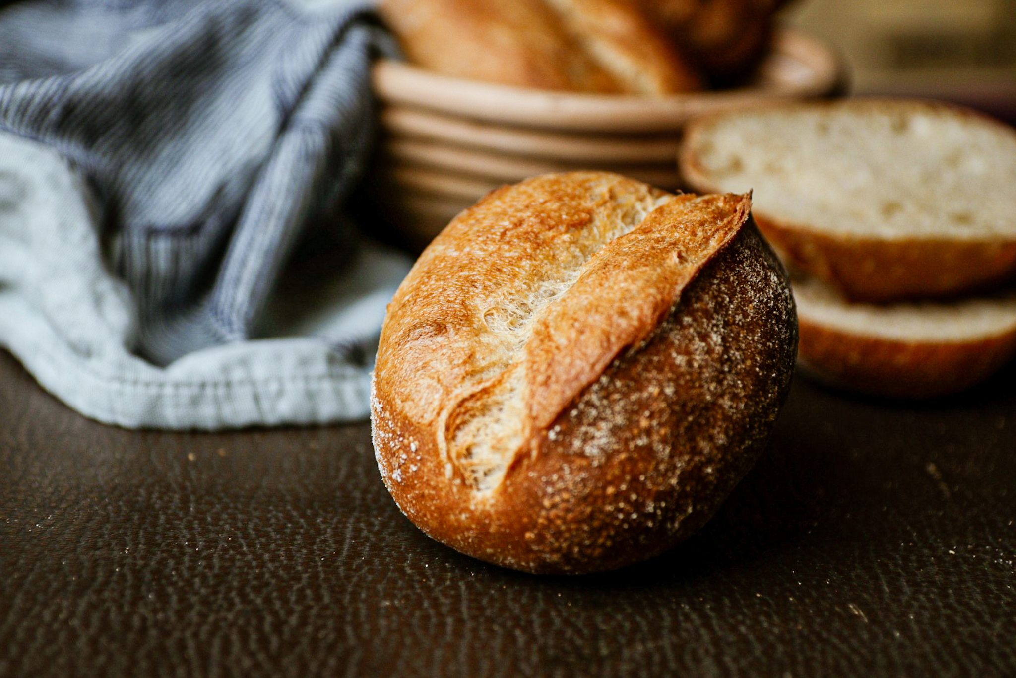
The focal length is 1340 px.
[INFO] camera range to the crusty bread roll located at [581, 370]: 289 mm
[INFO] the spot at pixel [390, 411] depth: 307 mm
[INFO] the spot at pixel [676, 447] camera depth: 294 mm
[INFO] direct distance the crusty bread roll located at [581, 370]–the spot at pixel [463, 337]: 30 mm
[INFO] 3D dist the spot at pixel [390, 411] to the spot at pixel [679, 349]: 67 mm
